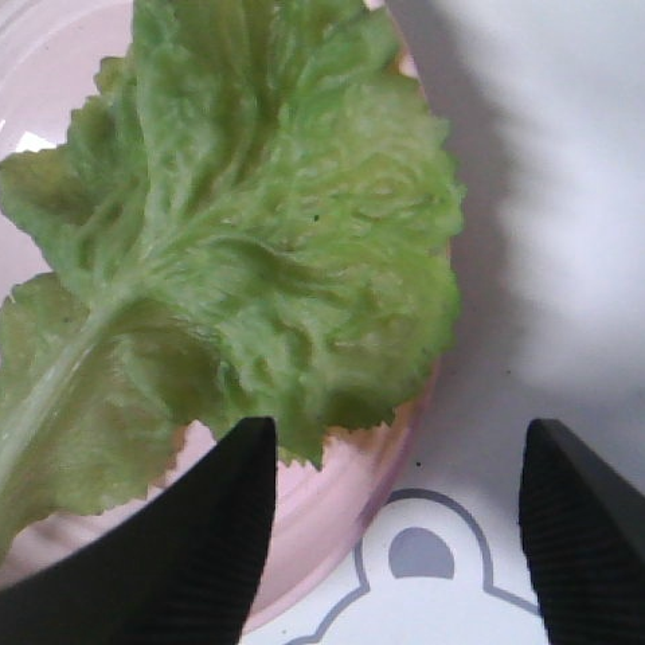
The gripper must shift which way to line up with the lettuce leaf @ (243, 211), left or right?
left

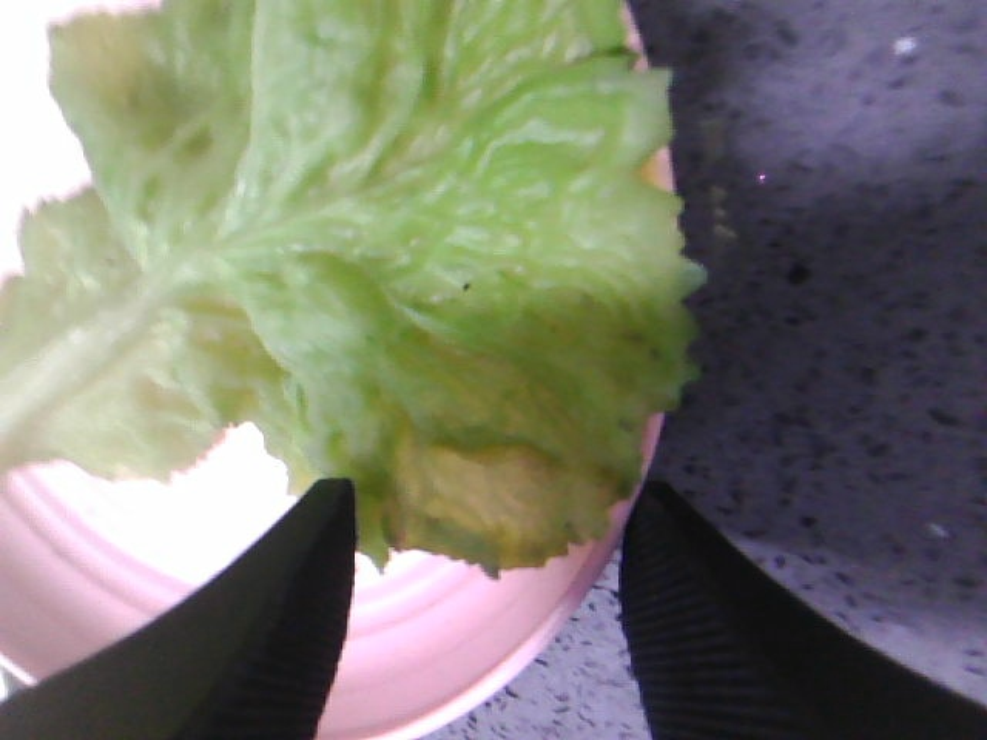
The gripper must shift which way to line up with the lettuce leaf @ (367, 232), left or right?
left

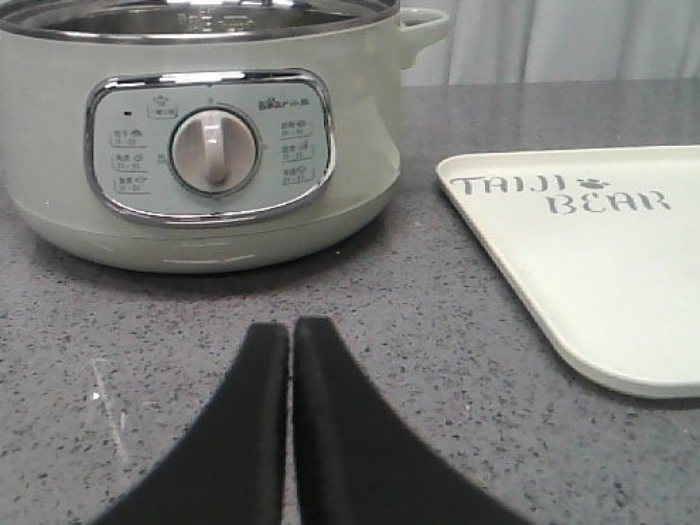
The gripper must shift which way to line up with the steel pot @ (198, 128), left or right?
left

